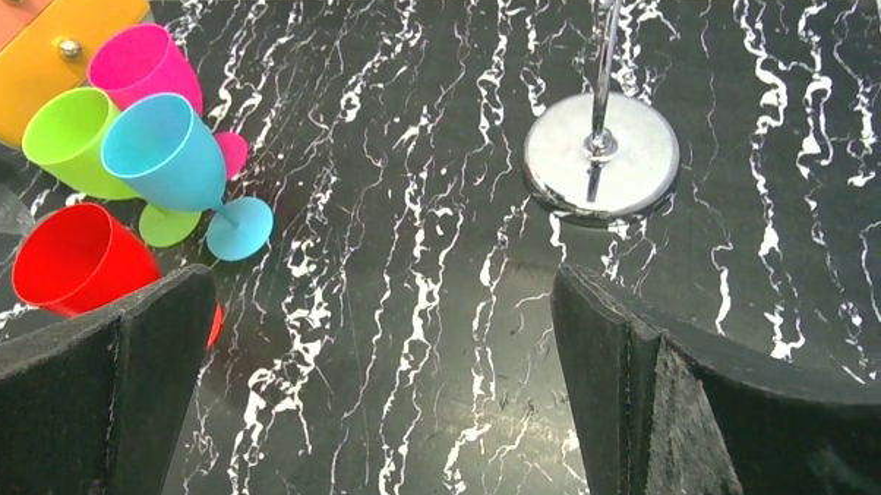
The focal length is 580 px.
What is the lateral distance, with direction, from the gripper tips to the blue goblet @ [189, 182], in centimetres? 17.4 cm to the left, roughly.
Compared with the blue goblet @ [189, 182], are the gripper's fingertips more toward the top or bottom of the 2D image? The gripper's fingertips are nearer the bottom of the 2D image than the blue goblet @ [189, 182].
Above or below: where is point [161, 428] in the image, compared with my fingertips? In the image, point [161, 428] is below the fingertips.
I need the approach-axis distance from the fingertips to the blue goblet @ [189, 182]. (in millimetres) Something like 242 mm.
